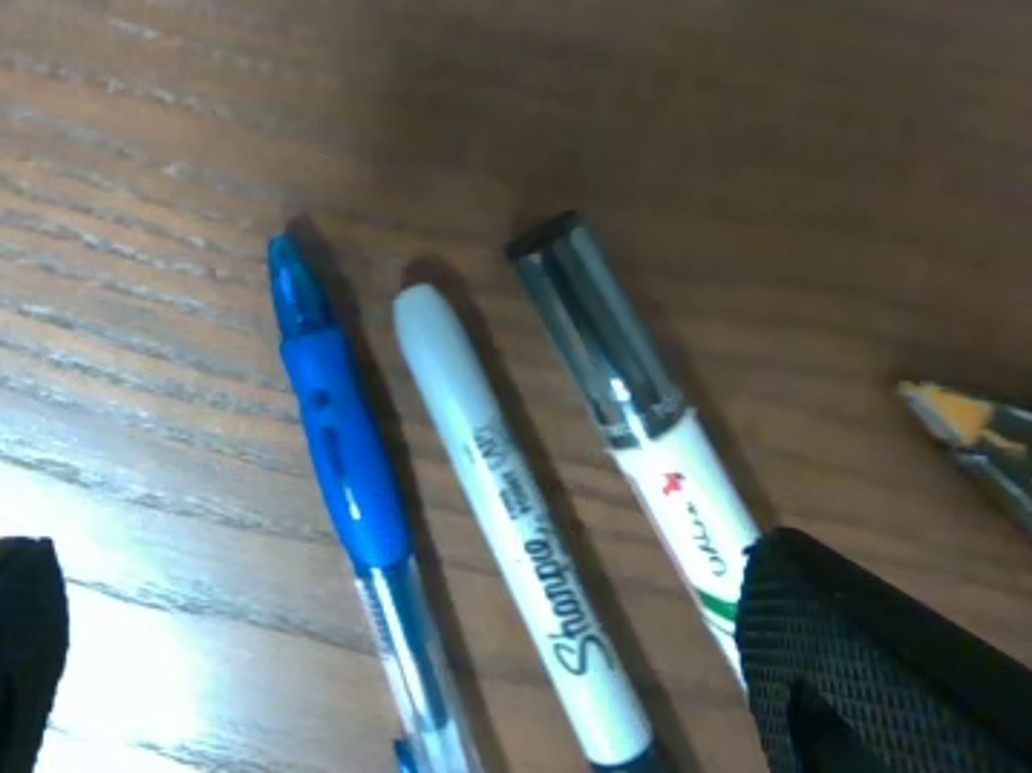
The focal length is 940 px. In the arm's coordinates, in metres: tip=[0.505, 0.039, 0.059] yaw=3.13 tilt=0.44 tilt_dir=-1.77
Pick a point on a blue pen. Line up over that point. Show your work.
Blue pen: pixel (353, 468)
Going straight down, the gripper lands at: (361, 474)
Gap right in the image ≈ -0.001 m
Gap up in the image ≈ 0.001 m
Image right, in the arm's axes = (cos(yaw), sin(yaw)) = (cos(3.13), sin(3.13)) = (-1.000, 0.012)
Image up, in the arm's axes = (-sin(yaw), cos(yaw)) = (-0.012, -1.000)
Move = gap right · image right + gap up · image up = -0.001 · (-1.000, 0.012) + 0.001 · (-0.012, -1.000) = (0.001, -0.001) m
Goal = tip + move = (0.505, 0.039) + (0.001, -0.001) = (0.506, 0.038) m
Length of the move = √(0.001² + (-0.001)²) = 0.001 m
Already lined up (within 0.02 m)? 0.001 < 0.02, so yes
